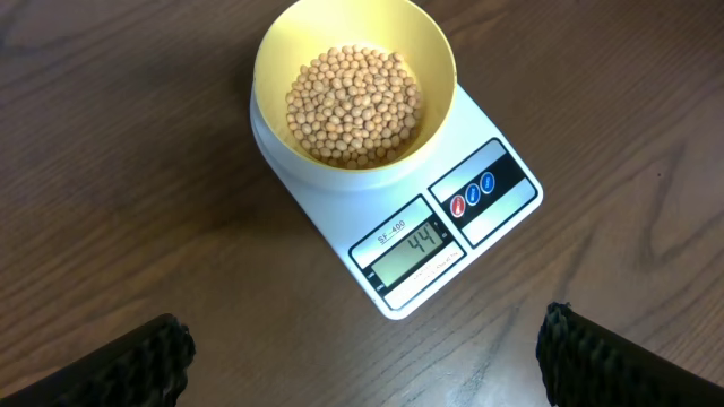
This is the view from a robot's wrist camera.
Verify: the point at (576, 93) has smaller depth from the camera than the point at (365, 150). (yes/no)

no

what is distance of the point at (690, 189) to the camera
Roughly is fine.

30 cm

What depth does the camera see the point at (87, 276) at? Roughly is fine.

27 cm

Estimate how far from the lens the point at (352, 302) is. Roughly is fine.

27 cm

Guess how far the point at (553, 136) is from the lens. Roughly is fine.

30 cm

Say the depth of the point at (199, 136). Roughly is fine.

29 cm

